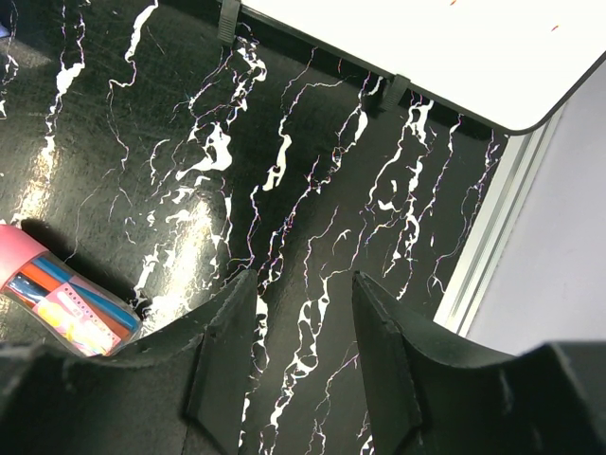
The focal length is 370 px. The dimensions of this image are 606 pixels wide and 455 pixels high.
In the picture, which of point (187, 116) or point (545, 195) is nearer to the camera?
point (187, 116)

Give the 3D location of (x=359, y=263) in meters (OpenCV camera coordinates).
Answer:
(0.050, 0.031, 0.356)

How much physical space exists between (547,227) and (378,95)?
23.7 centimetres

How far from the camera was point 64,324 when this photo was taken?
10.68 inches

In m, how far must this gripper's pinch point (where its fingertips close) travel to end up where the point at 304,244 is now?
0.194

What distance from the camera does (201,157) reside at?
1.030 feet

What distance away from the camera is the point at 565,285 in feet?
1.161

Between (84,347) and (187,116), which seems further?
(187,116)

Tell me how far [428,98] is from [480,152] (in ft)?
0.287

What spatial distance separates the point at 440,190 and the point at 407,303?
0.117 metres

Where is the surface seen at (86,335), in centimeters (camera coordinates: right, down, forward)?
(-16.4, 7.7, 27.3)

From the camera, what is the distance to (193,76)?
30.4cm

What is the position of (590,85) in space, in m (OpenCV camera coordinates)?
(0.311, -0.159, 0.402)

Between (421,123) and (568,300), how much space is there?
0.709 feet

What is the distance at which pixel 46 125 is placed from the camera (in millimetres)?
287

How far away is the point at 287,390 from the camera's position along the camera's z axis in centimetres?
36.0

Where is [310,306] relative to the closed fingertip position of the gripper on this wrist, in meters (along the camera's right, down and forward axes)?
(0.005, 0.052, 0.203)

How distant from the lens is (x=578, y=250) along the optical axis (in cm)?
35.5

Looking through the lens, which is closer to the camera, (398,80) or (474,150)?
(398,80)

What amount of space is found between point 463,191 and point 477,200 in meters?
0.019

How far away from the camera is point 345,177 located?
341 millimetres

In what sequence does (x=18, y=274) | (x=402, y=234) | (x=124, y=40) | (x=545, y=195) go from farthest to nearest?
(x=545, y=195) → (x=402, y=234) → (x=124, y=40) → (x=18, y=274)

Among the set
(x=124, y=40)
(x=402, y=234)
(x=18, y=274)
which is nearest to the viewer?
(x=18, y=274)

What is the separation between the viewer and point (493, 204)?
38.4cm

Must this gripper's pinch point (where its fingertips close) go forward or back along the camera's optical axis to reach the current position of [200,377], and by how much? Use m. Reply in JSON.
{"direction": "back", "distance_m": 0.073}

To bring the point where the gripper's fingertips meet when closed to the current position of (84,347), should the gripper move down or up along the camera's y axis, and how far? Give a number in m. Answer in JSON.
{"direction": "down", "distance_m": 0.067}

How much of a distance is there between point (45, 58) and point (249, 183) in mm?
181
